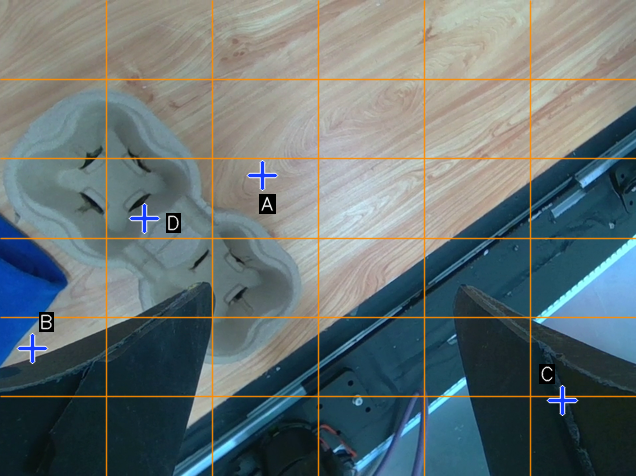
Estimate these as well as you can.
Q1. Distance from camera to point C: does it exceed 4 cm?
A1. Yes

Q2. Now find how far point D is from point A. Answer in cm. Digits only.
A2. 12.6

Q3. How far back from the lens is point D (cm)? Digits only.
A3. 31.4

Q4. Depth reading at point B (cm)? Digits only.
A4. 36.7

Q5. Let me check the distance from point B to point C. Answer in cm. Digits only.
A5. 41.1

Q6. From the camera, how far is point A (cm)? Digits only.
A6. 40.7

